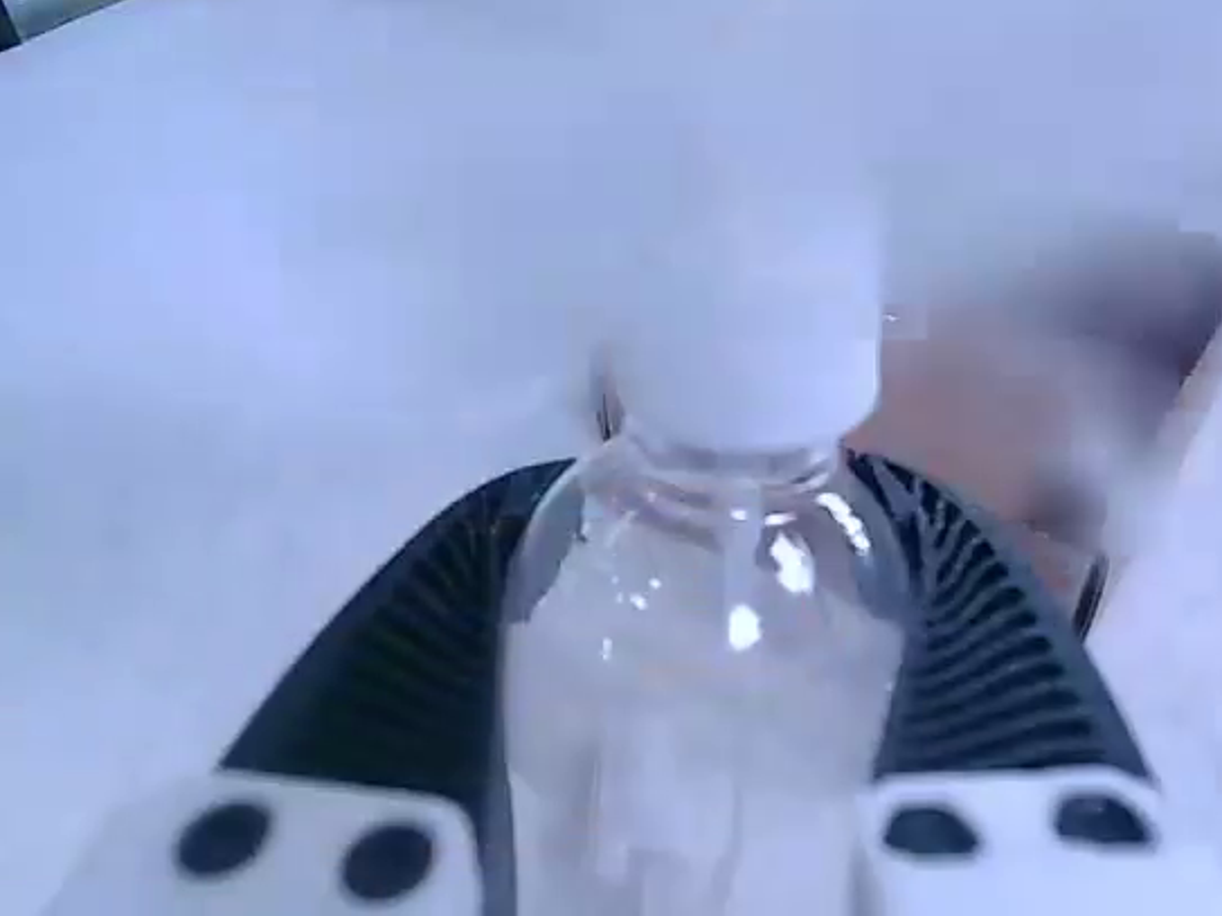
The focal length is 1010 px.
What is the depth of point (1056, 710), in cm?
8.7
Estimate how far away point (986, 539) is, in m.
0.107
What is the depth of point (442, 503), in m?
0.314
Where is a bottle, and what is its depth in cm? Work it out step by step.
Pixel: (707, 595)
Endpoints: (514, 569), (905, 569)
Size in pixels = 905 − 514 = 391 px
Physical size ≈ 4.2 cm
Distance from the camera = focal length × physical size / size in pixels = 1010 × 4.2 / 391 = 10.8 cm
